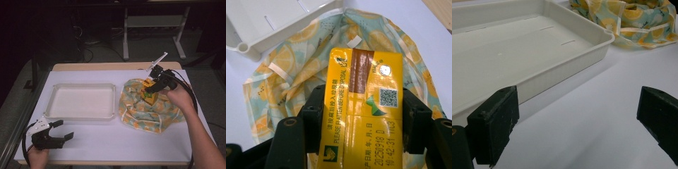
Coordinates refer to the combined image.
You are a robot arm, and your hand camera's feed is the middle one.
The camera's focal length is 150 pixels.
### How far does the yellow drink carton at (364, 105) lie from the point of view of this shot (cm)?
8.0 cm from the camera.

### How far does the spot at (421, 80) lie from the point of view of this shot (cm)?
22.4 cm from the camera.

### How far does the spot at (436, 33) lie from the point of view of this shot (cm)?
28.1 cm from the camera.

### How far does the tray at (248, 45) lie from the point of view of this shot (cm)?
21.6 cm from the camera.

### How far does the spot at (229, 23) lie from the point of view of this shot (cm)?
26.1 cm from the camera.

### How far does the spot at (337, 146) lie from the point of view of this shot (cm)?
7.5 cm from the camera.

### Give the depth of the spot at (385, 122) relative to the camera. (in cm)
About 7.7 cm from the camera.

